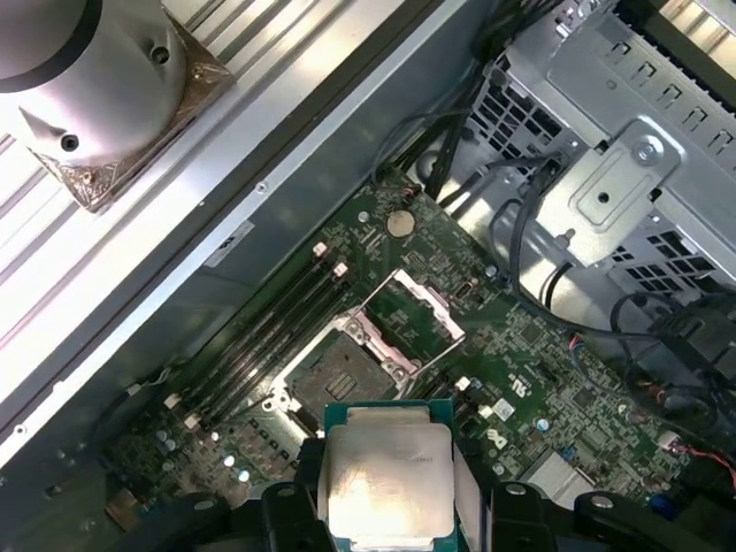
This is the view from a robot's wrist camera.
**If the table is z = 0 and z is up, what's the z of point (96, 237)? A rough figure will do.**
0.00 meters

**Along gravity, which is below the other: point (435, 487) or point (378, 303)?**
Point (378, 303)

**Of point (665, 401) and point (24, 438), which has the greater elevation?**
Point (24, 438)

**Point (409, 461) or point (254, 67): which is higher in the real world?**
Point (409, 461)

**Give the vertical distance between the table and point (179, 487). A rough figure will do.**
0.02 meters

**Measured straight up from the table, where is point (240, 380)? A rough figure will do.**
0.02 meters

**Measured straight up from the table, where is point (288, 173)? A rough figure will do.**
0.17 meters

